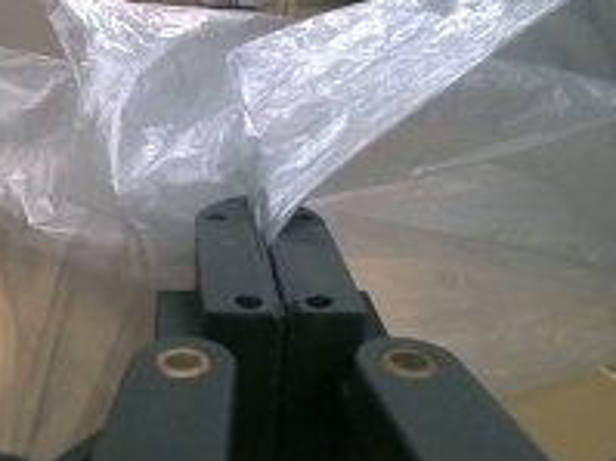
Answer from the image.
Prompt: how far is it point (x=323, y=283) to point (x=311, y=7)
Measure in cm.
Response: about 175.0 centimeters

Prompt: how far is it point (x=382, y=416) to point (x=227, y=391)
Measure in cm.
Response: about 1.5 centimeters

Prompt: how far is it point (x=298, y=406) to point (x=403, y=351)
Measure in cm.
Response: about 1.6 centimeters

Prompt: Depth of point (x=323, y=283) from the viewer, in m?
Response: about 0.088 meters

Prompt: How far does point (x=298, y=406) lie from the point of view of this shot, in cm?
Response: about 8.4 centimeters

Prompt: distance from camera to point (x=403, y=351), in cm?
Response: about 7.6 centimeters

